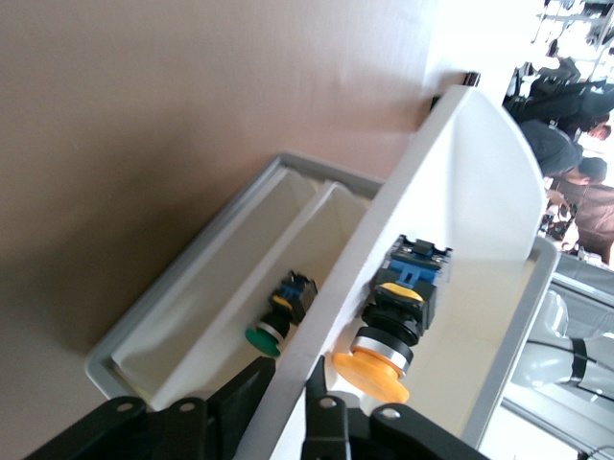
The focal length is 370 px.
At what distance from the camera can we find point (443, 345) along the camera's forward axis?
349 millimetres

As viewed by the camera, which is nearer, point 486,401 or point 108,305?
point 486,401

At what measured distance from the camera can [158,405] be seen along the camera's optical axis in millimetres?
284

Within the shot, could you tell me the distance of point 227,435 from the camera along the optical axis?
94mm

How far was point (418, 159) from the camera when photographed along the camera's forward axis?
191 mm

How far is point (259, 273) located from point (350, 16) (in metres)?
0.33

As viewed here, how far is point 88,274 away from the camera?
299mm

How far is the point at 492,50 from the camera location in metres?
0.99

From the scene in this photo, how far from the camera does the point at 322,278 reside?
16.31 inches

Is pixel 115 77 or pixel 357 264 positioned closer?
pixel 357 264

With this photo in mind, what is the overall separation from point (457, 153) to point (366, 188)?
5.46 inches

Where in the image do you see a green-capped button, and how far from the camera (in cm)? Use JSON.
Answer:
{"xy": [273, 321], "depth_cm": 35.8}

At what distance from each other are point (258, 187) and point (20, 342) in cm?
24.3

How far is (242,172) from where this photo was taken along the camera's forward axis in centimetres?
39.8

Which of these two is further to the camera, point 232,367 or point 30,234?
point 232,367

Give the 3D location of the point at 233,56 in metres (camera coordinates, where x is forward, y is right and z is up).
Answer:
(0.330, -0.068, 0.159)

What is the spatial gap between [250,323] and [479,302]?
0.21 m

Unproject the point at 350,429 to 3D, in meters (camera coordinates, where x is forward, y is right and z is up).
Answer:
(0.110, 0.012, -0.058)
